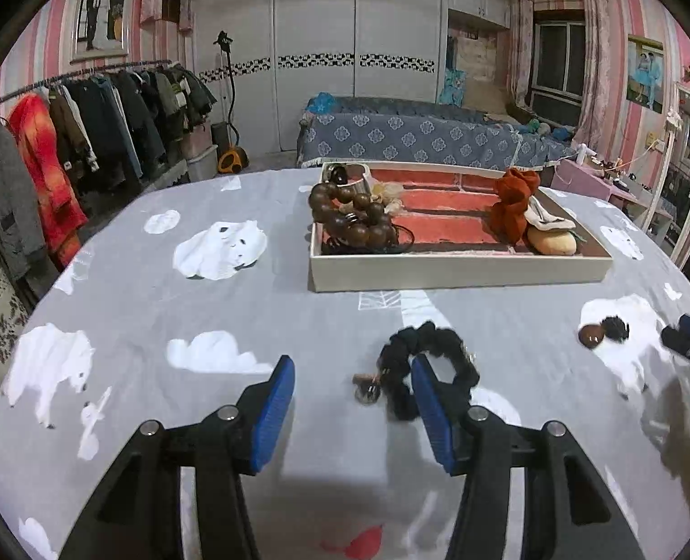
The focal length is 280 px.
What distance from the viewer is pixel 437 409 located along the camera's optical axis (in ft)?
0.258

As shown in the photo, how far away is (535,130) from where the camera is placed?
2.151m

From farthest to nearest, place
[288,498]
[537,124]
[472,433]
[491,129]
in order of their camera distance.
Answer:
[537,124]
[491,129]
[288,498]
[472,433]

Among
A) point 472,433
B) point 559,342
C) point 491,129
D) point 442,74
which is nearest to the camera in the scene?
point 472,433

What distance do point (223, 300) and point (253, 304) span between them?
28 mm

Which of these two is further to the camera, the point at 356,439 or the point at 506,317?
the point at 506,317

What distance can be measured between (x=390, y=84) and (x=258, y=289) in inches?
136.34

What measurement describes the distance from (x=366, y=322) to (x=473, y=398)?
9.1 centimetres

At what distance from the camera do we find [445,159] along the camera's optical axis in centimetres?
141.3

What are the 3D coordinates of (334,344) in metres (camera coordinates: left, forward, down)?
(0.007, 0.182, 0.043)

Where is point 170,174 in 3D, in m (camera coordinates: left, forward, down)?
(1.410, 1.809, -0.860)

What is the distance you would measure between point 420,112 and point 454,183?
2780 mm

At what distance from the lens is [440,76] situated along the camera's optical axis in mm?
2594

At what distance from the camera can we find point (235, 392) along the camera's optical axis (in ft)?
0.500

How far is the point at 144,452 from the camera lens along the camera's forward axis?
5.0 centimetres

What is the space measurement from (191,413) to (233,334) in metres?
0.067

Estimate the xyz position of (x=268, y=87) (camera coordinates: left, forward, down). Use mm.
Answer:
(912, 2627, -2271)

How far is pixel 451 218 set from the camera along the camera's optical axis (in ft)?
1.029

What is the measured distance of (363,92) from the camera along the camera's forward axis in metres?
2.759

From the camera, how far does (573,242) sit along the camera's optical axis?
0.225m

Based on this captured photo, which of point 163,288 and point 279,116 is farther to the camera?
point 279,116

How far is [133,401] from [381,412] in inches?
6.60

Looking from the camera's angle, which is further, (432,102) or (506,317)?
(432,102)
